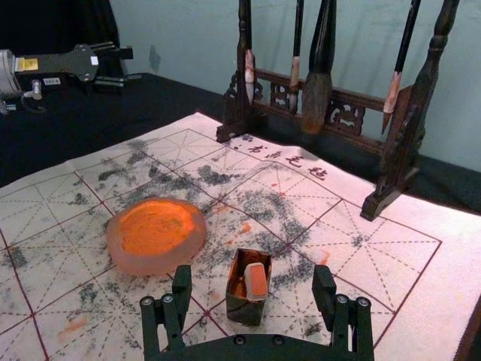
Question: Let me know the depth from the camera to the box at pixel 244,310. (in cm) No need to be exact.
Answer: 20 centimeters

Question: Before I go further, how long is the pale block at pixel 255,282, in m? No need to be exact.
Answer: 0.02 meters

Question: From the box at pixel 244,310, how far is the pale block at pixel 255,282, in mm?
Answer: 31 millimeters

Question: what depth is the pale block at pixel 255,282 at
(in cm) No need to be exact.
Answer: 18 centimeters

